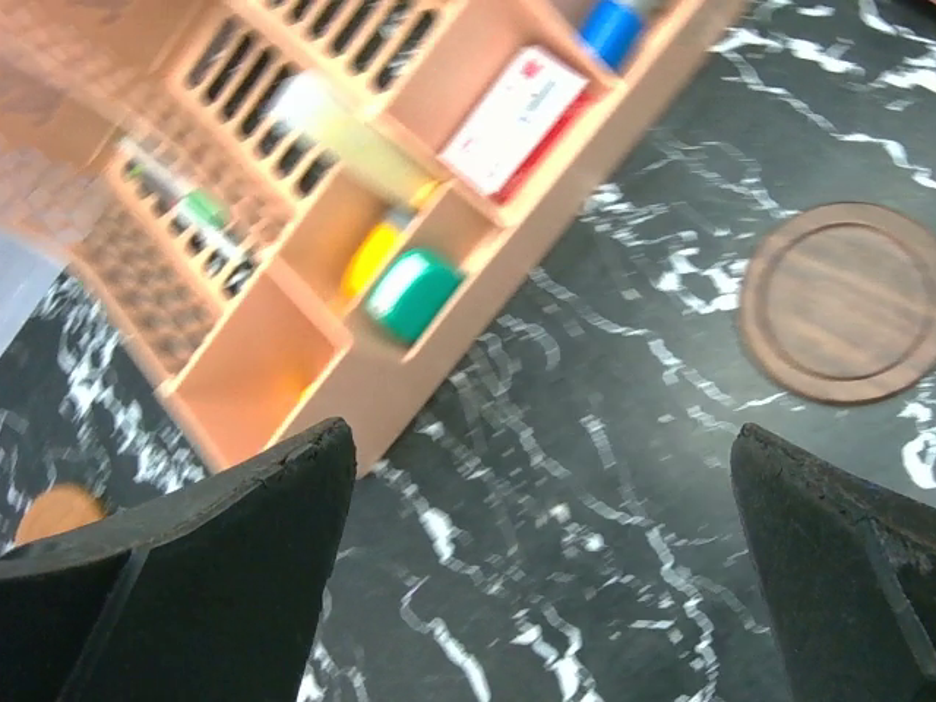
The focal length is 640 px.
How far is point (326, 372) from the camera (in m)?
0.263
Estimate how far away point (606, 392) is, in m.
0.312
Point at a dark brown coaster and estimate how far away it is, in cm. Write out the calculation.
Position in the image: (853, 291)
Edges: (803, 395), (894, 213)
Size in pixels = √((894 − 803)² + (395 − 213)²) = 203 px
Actual size ≈ 8.8 cm
Distance = focal length × actual size ÷ size in pixels = 640 × 8.8 ÷ 203 = 27.7 cm
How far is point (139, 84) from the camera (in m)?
0.394
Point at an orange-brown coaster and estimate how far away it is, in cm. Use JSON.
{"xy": [65, 508], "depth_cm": 42.0}
